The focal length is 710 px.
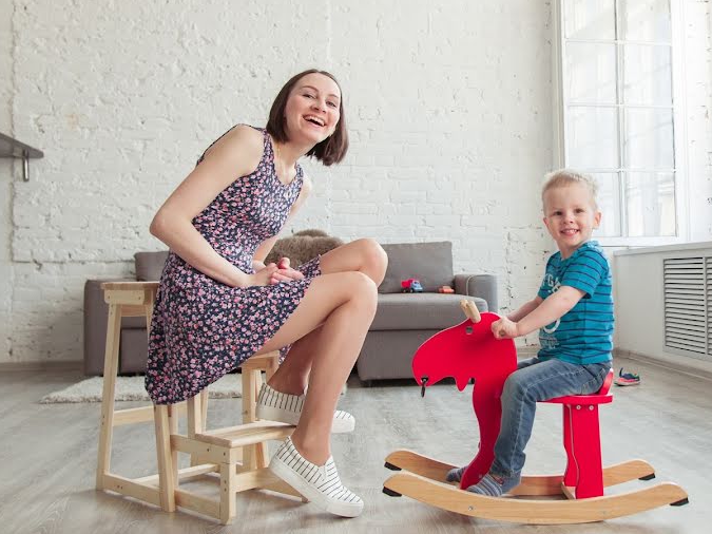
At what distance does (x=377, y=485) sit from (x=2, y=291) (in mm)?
3612

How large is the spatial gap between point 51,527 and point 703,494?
1.51 meters

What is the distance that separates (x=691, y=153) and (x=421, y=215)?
1.77m

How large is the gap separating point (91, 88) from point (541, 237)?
314 centimetres

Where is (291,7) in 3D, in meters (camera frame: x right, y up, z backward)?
(-0.43, 1.73, -4.76)

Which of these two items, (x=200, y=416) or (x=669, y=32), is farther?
(x=669, y=32)

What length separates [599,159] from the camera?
441cm

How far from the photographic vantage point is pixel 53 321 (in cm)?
465

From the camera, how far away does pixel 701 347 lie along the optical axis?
356cm

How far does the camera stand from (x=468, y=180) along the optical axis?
4826mm

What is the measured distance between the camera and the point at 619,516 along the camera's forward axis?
4.92 ft

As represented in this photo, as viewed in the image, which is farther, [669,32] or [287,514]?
[669,32]

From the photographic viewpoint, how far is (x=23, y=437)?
260cm

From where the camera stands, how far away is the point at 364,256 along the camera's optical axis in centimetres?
171

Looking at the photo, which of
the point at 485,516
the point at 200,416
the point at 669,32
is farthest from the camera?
the point at 669,32

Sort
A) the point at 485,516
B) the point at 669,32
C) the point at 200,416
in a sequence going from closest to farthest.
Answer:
1. the point at 485,516
2. the point at 200,416
3. the point at 669,32

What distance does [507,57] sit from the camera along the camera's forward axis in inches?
192

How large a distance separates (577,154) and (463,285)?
1171mm

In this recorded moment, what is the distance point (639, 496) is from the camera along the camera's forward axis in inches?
59.1

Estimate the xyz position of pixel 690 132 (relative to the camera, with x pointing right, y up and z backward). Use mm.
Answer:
(2108, 849, -4343)

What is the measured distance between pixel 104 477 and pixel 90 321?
8.03 feet

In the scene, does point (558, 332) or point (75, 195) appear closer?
point (558, 332)

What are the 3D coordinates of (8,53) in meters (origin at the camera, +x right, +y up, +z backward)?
(-2.20, 1.36, -4.67)
